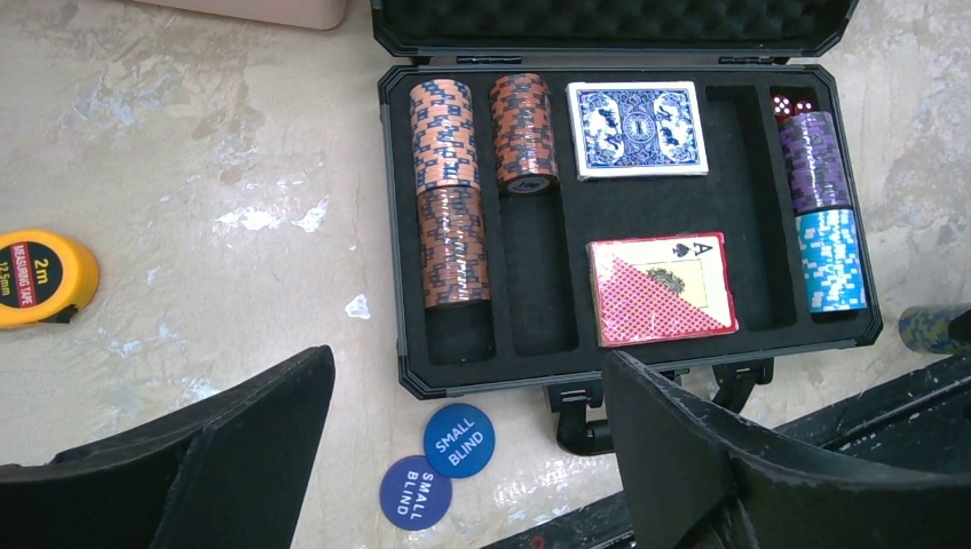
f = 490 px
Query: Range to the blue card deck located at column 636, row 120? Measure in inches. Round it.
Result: 13
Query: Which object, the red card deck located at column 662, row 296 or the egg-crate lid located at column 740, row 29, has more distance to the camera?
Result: egg-crate lid
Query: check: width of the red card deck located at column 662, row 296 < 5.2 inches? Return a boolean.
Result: True
